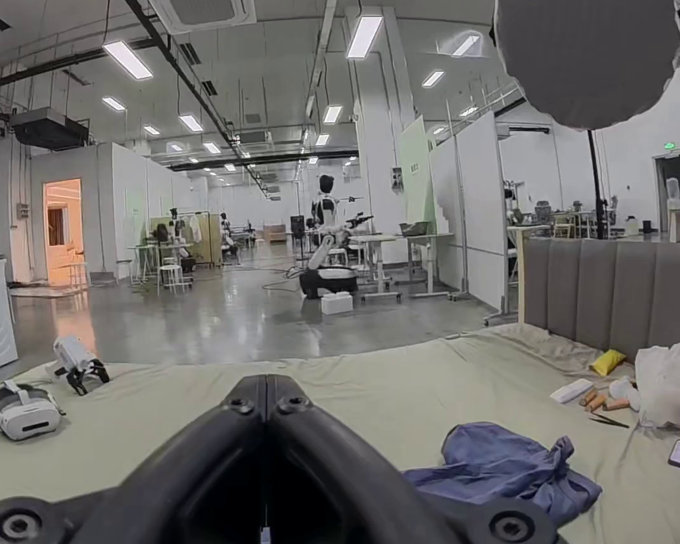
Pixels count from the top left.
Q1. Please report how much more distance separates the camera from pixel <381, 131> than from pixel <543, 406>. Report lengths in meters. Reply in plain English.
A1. Approximately 5.51 metres.

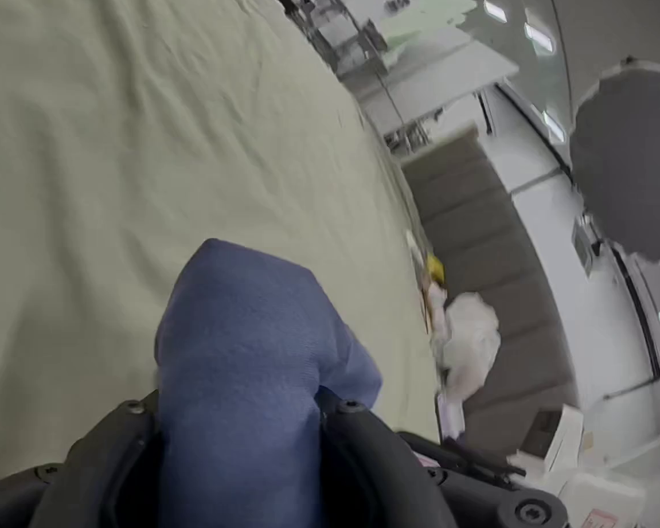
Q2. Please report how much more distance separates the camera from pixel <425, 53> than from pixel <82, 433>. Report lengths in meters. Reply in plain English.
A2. Approximately 3.13 metres.

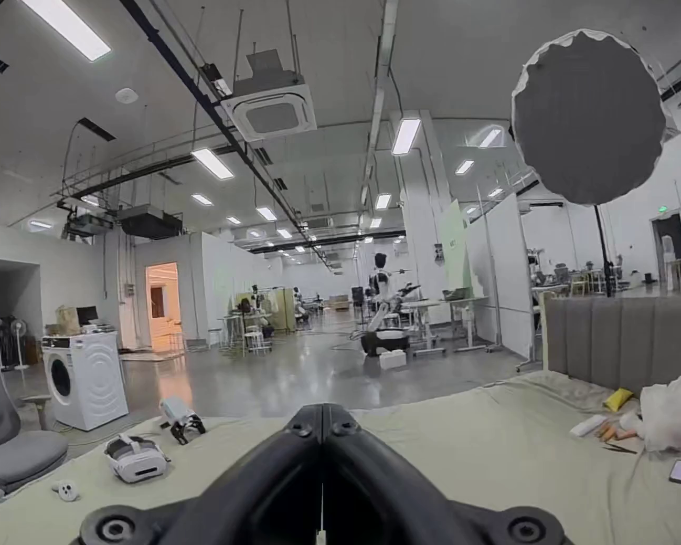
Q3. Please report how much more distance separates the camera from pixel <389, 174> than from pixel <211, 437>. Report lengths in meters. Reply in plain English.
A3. Approximately 6.46 metres.

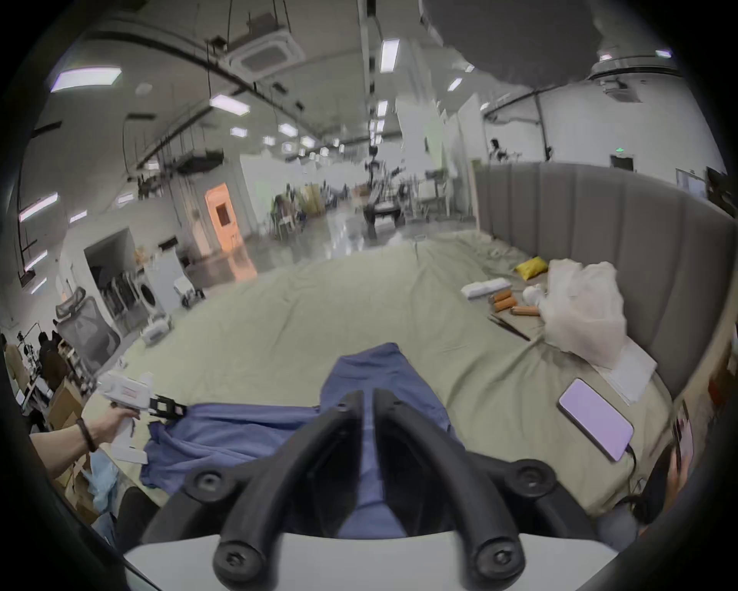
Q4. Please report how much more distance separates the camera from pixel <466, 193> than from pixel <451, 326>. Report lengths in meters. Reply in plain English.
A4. Approximately 2.65 metres.

